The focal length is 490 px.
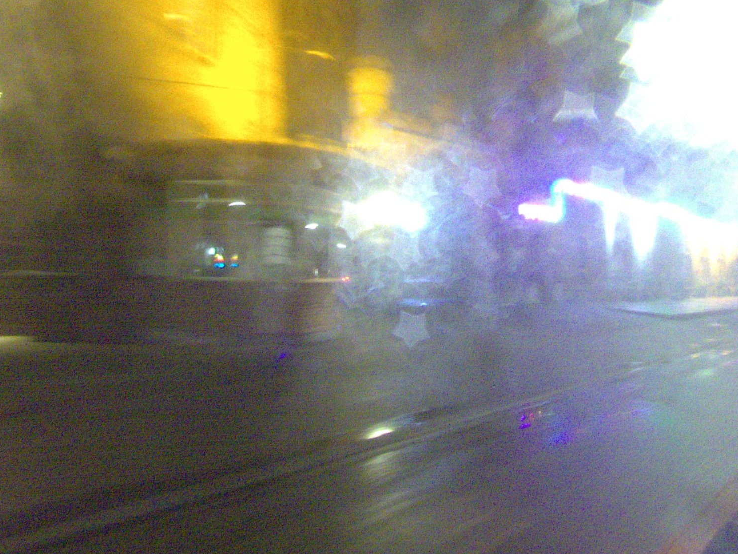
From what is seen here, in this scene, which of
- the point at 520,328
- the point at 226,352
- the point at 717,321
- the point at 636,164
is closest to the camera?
the point at 226,352

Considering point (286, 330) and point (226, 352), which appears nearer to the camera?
point (226, 352)

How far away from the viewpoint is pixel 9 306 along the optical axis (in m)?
8.23

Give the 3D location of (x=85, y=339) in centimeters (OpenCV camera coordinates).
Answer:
(-482, 103, 819)

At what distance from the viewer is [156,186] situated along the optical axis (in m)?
9.08

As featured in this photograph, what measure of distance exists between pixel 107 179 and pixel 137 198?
0.64 meters

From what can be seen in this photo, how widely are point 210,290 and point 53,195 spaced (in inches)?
119

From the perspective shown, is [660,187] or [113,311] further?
[660,187]

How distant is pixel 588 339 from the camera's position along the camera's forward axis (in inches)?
449

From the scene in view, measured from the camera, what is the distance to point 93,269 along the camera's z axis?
27.3 ft

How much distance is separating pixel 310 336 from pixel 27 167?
18.1 feet

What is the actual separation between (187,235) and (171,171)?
185 centimetres

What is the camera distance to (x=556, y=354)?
951 cm

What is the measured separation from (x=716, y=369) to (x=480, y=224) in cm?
1093

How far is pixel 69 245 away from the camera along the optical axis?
817 cm

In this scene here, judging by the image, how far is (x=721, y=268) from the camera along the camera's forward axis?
3667cm

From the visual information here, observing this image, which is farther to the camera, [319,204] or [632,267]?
[632,267]

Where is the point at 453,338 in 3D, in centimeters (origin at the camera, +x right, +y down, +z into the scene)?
(178, 126, 1058)

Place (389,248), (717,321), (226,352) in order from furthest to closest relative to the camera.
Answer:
(717,321) → (389,248) → (226,352)

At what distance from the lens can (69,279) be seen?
8099 millimetres

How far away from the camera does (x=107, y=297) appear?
8487 mm

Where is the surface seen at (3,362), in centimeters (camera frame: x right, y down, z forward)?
(-519, 117, 678)

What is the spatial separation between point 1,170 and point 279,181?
4755 millimetres
